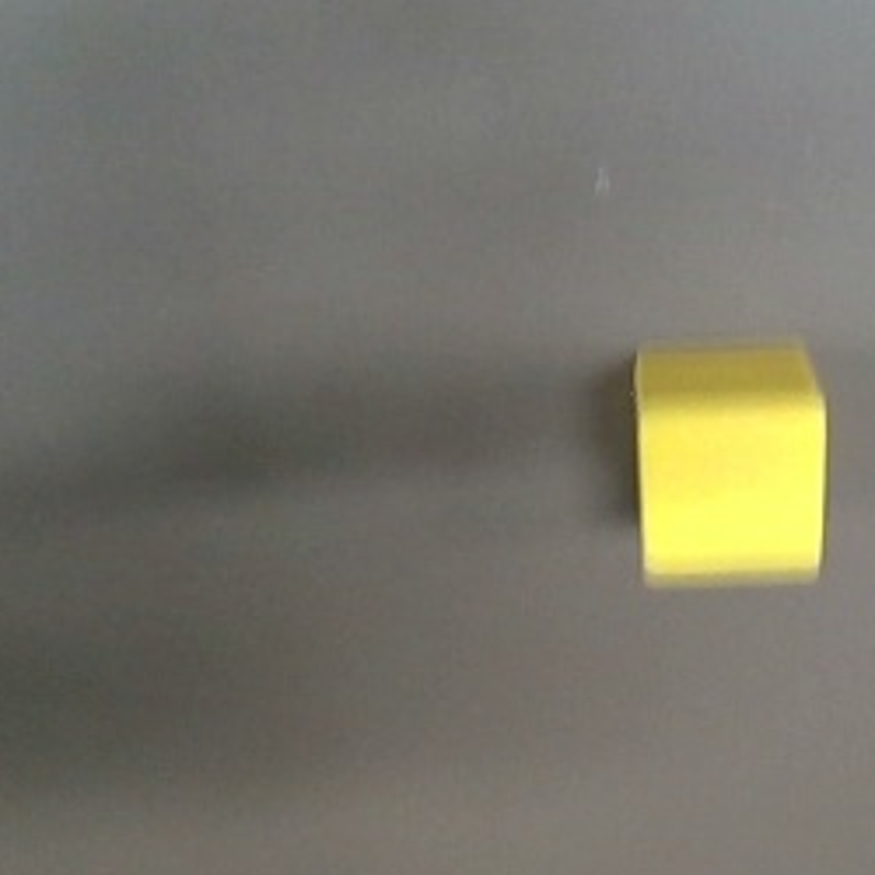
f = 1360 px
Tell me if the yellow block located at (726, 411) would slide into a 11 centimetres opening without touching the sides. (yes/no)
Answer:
yes
